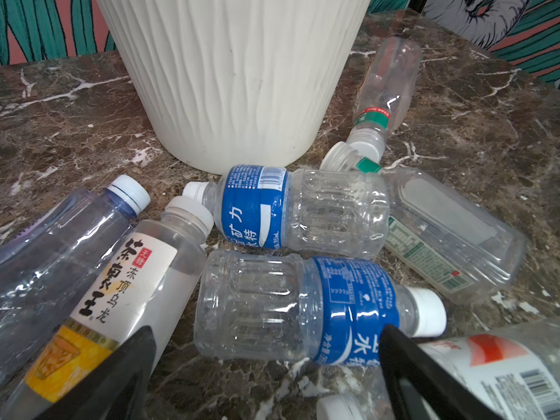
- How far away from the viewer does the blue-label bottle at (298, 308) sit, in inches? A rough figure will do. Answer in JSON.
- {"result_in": 5}
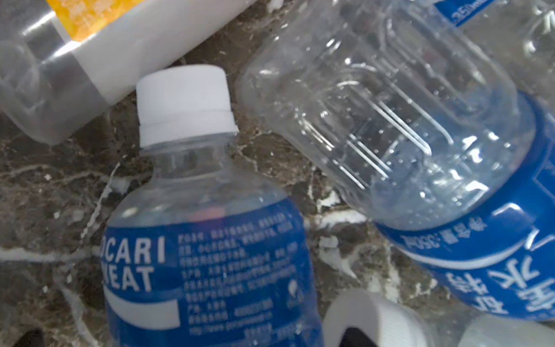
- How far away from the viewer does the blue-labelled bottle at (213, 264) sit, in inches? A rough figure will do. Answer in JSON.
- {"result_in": 4}
